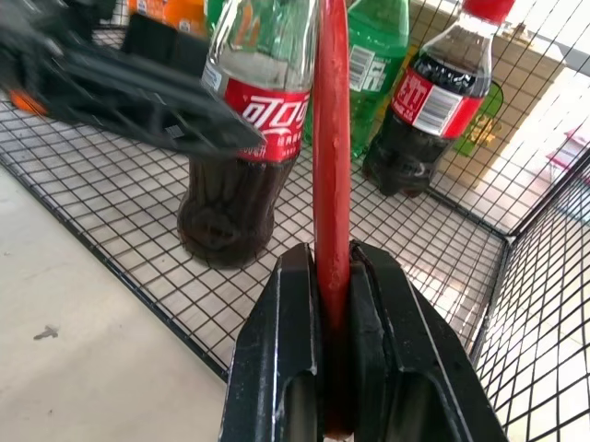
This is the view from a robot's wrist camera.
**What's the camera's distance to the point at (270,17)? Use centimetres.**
Roughly 14.0 cm.

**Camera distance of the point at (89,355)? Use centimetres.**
It's about 15.7 cm away.

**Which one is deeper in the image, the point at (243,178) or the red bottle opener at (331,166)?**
That's the point at (243,178).

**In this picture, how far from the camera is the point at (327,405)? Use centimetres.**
Somewhere near 6.5 cm.

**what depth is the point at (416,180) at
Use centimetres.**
It's 30.4 cm away.

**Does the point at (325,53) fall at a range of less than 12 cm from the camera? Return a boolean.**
true

